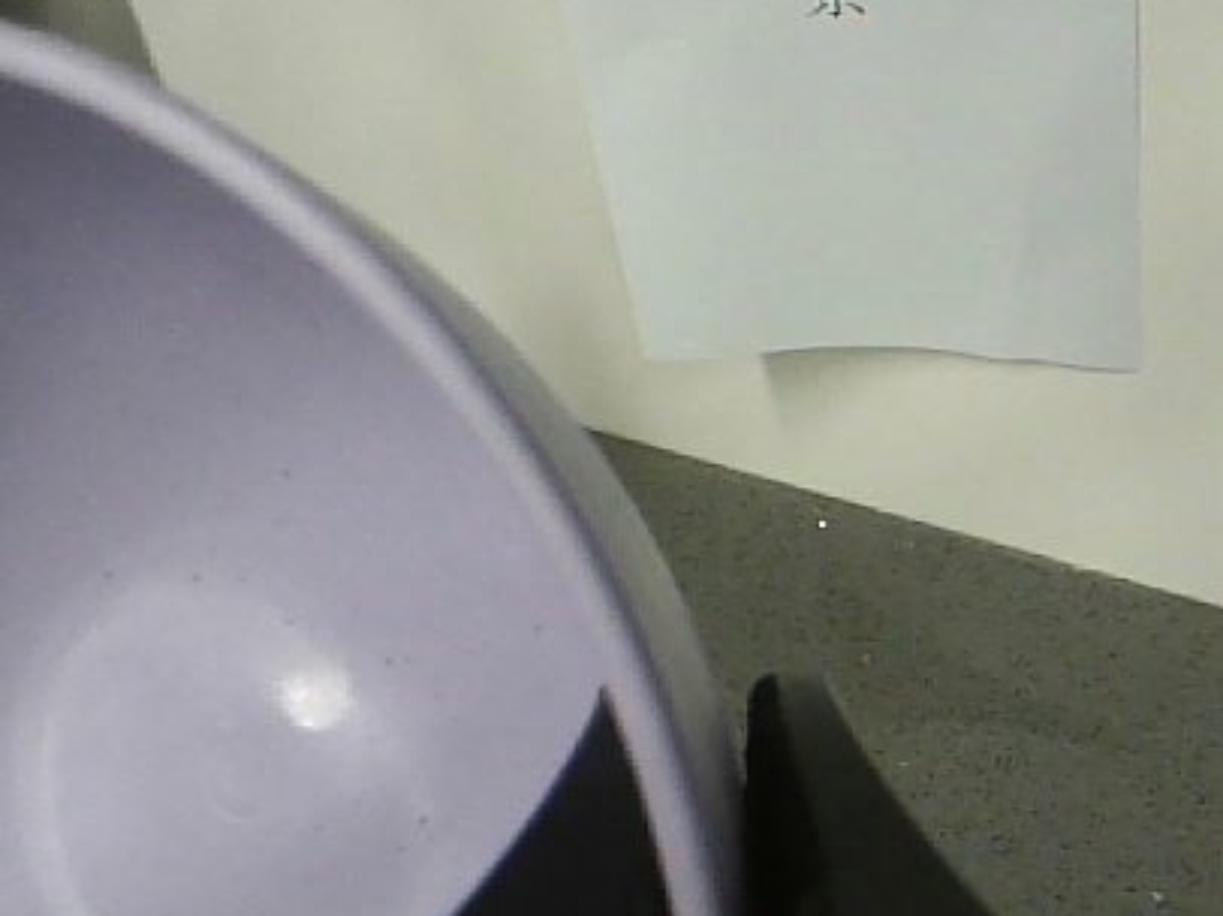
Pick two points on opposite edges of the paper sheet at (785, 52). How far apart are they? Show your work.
Real size ≈ 20.1 cm
Edges: (579, 52), (1134, 52)
Apparent size = 1134 − 579 = 555 px
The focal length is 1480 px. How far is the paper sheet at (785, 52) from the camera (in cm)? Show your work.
Distance from the camera = focal length × real size ÷ apparent size = 1480 × 20.1 ÷ 555 = 53.6 cm
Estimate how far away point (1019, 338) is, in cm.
58.7
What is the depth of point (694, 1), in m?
0.538
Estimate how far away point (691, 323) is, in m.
0.625
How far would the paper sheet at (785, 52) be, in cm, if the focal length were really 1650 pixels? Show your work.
Distance from the camera = focal length × real size ÷ apparent size = 1650 × 20.1 ÷ 555 = 59.8 cm
